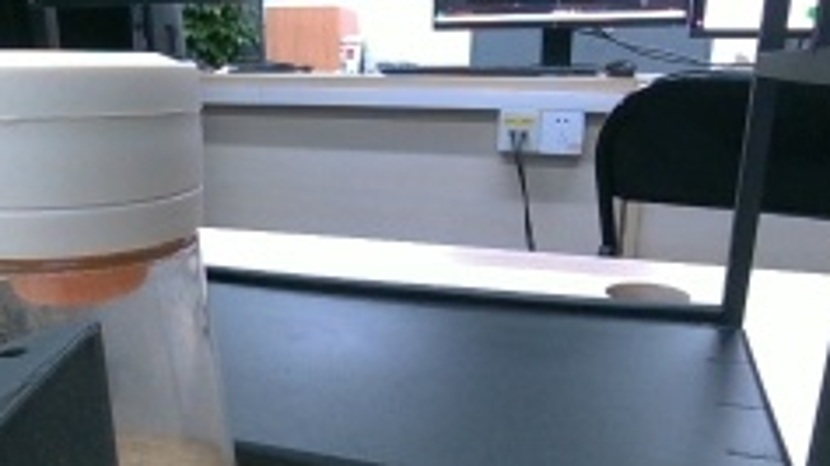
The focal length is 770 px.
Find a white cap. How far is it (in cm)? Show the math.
Pixel: (54, 134)
Opposite edges: (50, 50), (50, 257)
Size in the image = 257 − 50 = 207 px
Actual size ≈ 4.4 cm
Depth = focal length × actual size ÷ size in the image = 770 × 4.4 ÷ 207 = 16.4 cm
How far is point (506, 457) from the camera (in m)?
0.30
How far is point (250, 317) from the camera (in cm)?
45.9
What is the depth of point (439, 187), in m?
1.69
